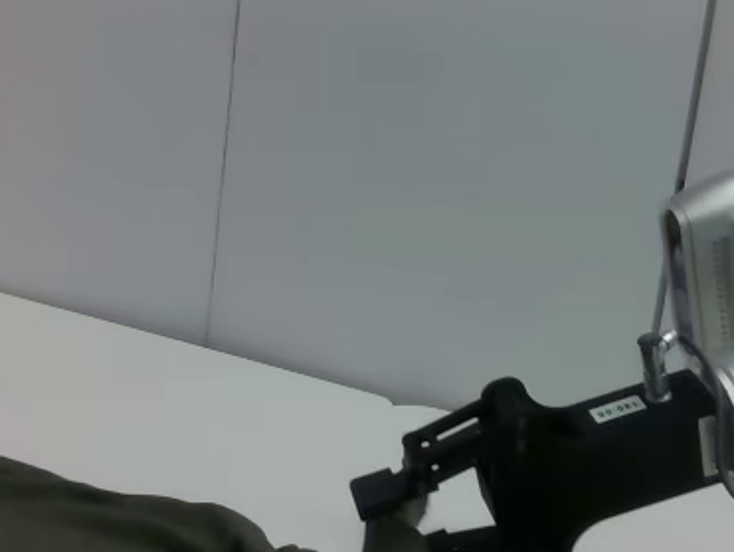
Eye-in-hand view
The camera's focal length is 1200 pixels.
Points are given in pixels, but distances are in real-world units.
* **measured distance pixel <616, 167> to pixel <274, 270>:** 11.8 inches.
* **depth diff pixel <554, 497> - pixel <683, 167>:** -13.9 inches.
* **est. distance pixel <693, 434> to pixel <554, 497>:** 2.4 inches.
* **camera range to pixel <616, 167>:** 34.0 inches.
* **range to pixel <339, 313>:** 38.6 inches.
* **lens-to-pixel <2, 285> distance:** 44.6 inches.
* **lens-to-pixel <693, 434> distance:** 19.2 inches.
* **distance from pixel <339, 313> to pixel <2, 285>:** 14.0 inches.
